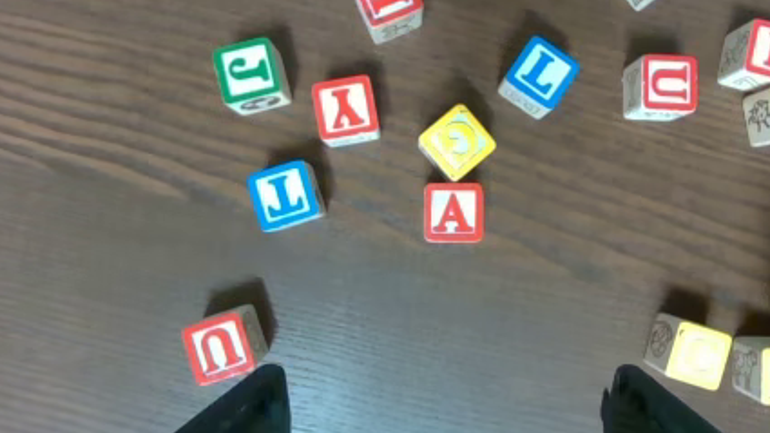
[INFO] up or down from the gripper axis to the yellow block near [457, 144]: down
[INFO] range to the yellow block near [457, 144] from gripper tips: 21.9 centimetres
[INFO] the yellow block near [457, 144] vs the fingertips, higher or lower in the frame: higher
